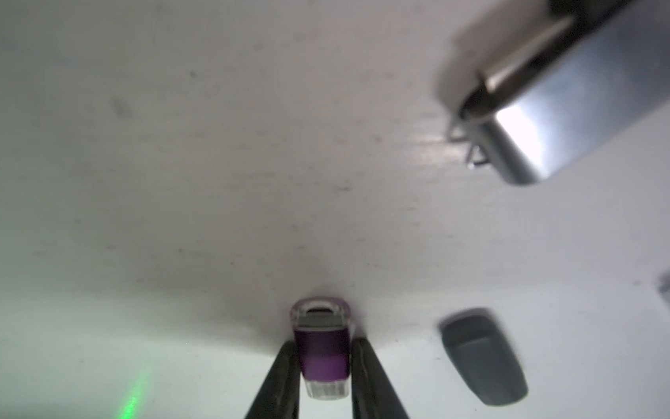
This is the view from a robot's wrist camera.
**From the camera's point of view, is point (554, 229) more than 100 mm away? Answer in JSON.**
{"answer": false}

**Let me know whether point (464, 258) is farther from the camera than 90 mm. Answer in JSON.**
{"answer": false}

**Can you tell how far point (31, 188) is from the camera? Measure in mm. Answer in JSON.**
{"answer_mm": 54}

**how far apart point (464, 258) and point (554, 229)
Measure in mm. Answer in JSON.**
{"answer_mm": 21}

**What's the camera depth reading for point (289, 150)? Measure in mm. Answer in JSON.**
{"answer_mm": 51}

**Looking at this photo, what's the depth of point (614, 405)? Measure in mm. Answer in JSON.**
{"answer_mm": 135}

